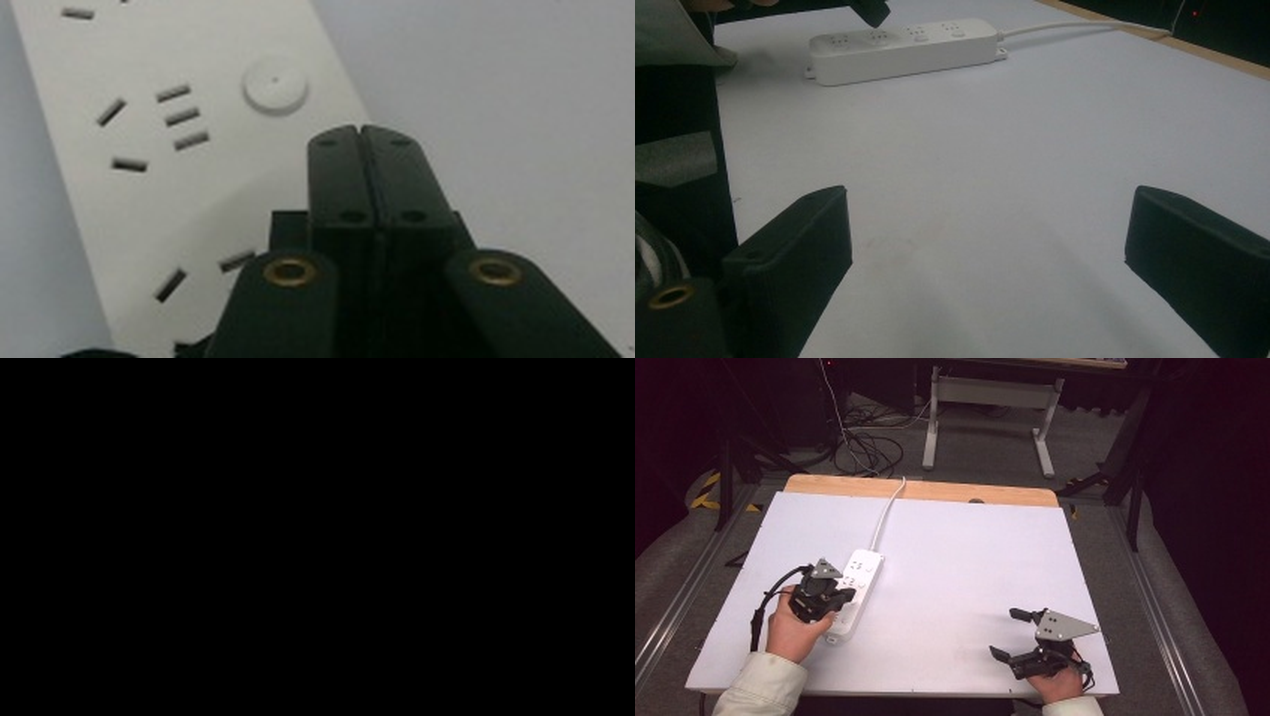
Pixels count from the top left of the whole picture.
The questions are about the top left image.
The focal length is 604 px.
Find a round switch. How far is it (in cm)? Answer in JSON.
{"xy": [275, 87], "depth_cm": 13.9}
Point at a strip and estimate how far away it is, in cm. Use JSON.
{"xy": [145, 67], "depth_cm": 14.1}
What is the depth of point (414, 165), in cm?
10.1
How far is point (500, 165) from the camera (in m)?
0.17
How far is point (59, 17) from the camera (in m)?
0.14
